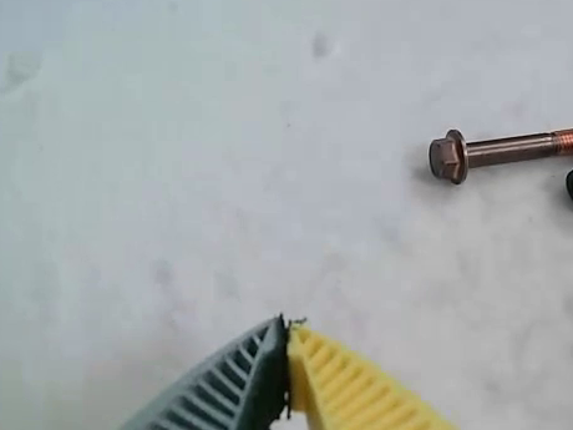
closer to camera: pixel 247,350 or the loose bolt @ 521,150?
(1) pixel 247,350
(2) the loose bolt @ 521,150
1

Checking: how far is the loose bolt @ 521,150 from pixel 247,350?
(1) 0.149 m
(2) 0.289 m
1

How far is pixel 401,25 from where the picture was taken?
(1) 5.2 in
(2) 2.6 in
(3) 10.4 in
3

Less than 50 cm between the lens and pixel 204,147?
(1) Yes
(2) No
1

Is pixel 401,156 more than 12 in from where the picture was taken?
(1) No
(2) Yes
1

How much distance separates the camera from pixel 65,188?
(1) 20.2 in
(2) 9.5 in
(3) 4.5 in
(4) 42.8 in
2

